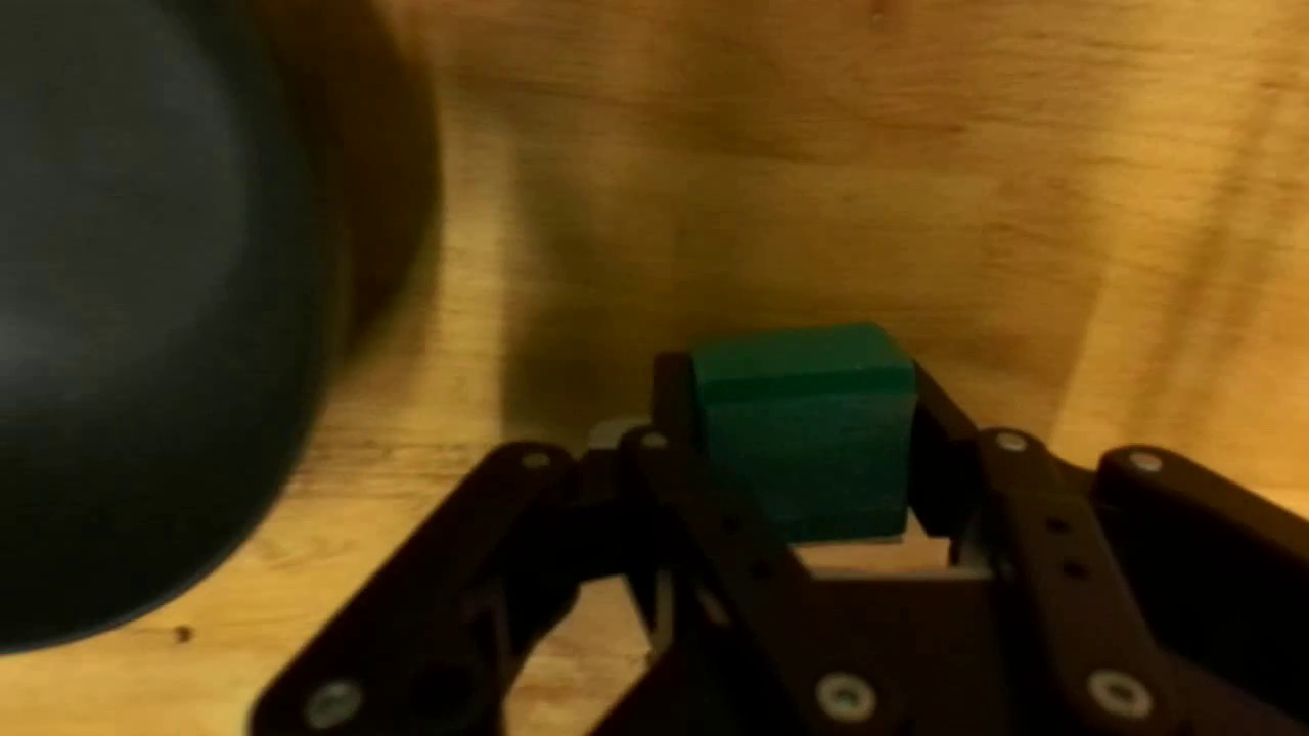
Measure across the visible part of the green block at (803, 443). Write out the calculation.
Physical span ≈ 4.4 cm
Edges: (797, 330), (810, 543)
Span in pixels = √((810 - 797)² + (543 - 330)²) = 213 px
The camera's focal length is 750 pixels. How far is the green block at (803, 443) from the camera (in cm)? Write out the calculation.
Distance = focal length · physical span / span in pixels = 750 · 4.4 / 213 = 15.5 cm
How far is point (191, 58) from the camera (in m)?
0.160
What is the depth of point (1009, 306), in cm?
18.3
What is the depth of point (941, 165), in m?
0.171
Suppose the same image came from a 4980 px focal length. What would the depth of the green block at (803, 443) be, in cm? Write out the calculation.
Distance = focal length · physical span / span in pixels = 4980 · 4.4 / 213 = 102.9 cm
